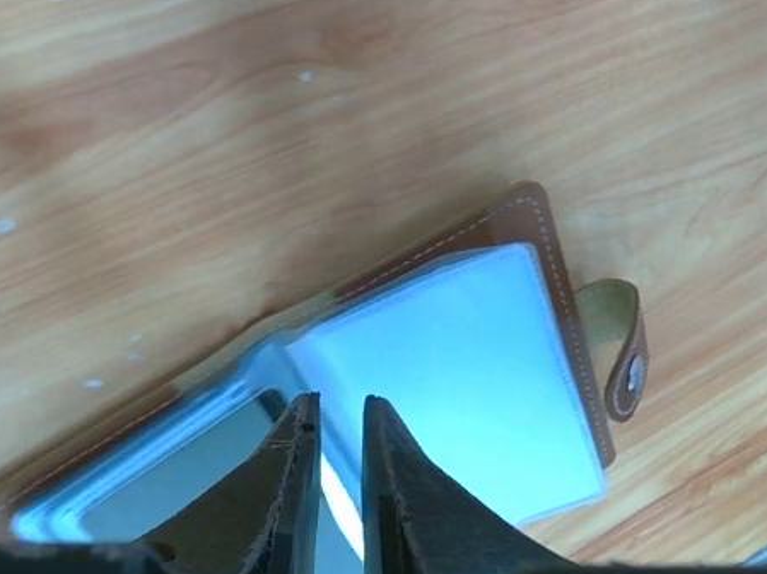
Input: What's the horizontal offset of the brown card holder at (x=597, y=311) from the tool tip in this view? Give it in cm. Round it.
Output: 7 centimetres to the right
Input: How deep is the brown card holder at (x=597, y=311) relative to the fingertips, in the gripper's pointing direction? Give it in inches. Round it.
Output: 2 inches
